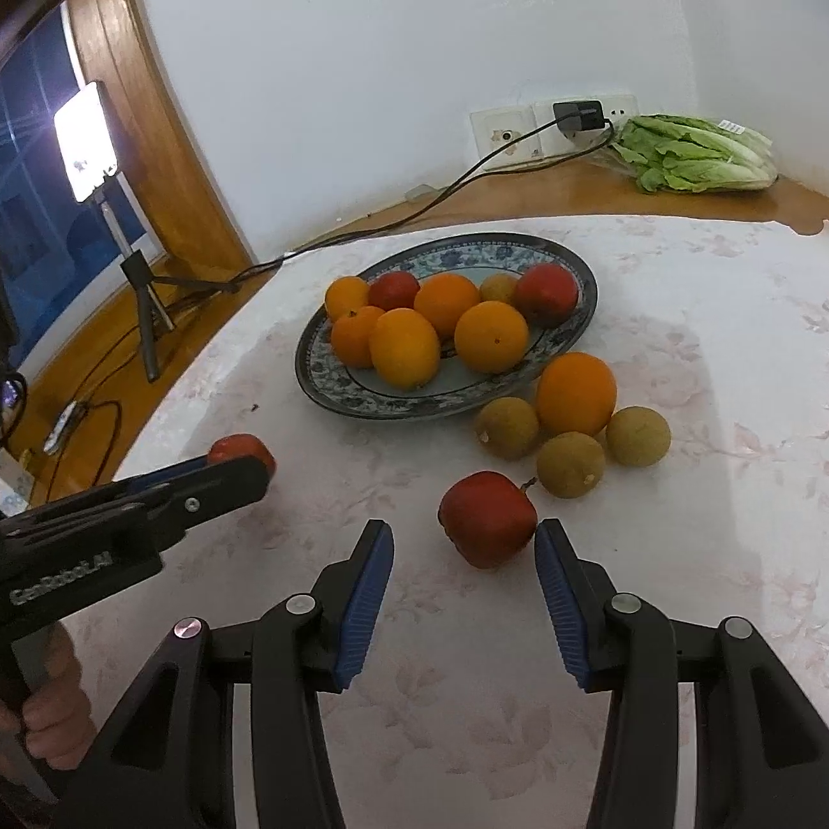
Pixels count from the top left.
If a function returns true when its first argument is farther from the camera, does `check(the charger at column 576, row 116, the red apple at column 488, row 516)` return true? -> Yes
Applying a synthetic depth-of-field filter focused right near the lens, which would lose more detail, the red apple or the charger? -> The charger
In a 1x2 grid whose cells are indexed by increasing x, which cell contains the charger, column 0 or column 1? -> Column 1
